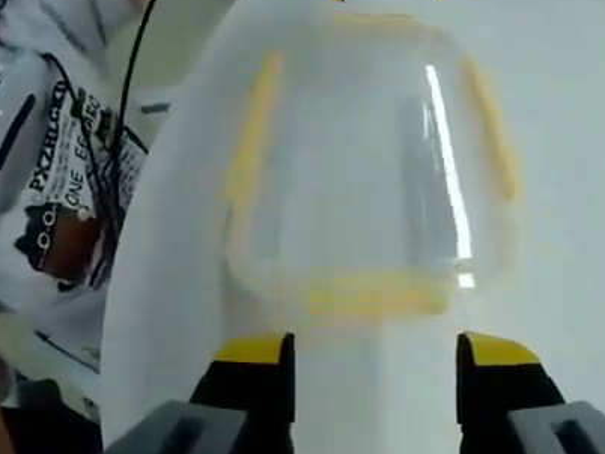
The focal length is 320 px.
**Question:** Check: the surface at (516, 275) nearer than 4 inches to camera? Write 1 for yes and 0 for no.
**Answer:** 0

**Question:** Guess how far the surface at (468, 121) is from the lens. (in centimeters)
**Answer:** 25 centimeters

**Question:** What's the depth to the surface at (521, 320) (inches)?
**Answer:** 7 inches

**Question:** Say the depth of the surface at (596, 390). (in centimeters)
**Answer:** 14 centimeters

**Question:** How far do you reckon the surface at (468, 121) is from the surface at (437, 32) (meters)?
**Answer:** 0.16 meters

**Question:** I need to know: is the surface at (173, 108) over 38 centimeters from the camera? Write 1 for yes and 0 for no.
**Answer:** 0

